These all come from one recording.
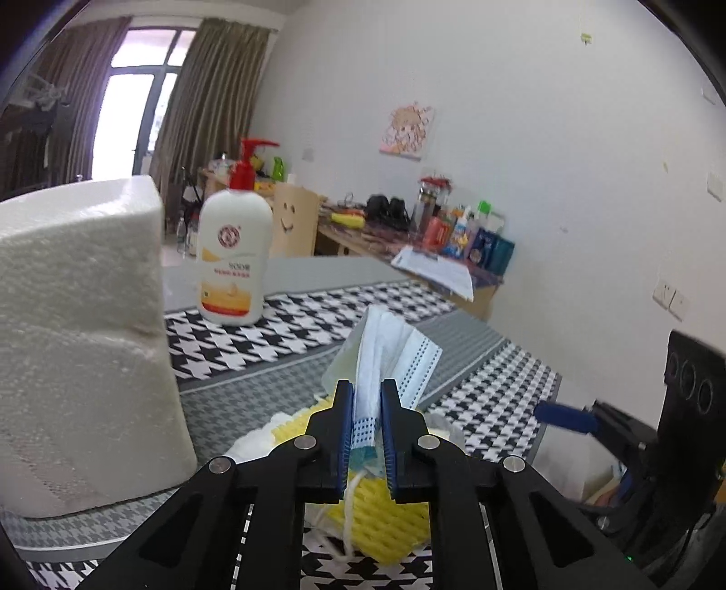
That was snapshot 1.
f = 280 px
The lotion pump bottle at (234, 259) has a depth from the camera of 25.0 centimetres.
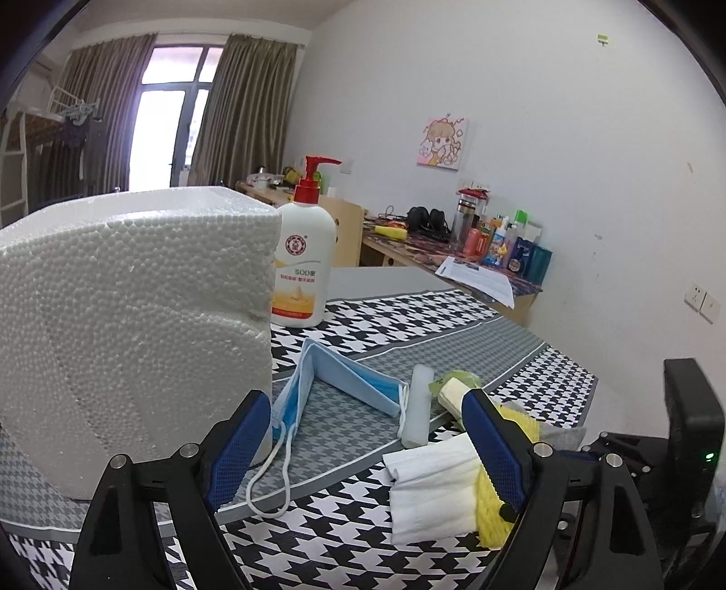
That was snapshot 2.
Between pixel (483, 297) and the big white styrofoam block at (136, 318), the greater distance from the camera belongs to pixel (483, 297).
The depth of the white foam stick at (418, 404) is 24.2 centimetres.
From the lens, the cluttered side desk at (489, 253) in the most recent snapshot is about 104.4 centimetres away.
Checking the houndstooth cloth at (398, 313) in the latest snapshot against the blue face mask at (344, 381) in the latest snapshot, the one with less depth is the blue face mask.
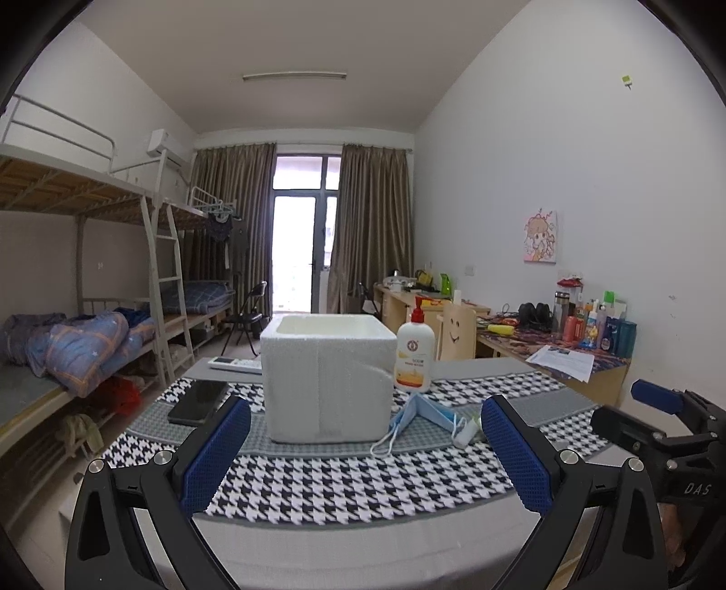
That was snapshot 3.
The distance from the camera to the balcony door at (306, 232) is 384.2 centimetres.
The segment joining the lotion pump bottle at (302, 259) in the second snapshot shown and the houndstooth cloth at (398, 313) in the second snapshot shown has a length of 19.0 centimetres.
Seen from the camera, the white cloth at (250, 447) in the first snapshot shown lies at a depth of 15.9 centimetres.
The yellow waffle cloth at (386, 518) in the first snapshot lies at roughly 10.0 centimetres from the camera.
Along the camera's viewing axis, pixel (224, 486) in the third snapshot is 25.7 centimetres out.
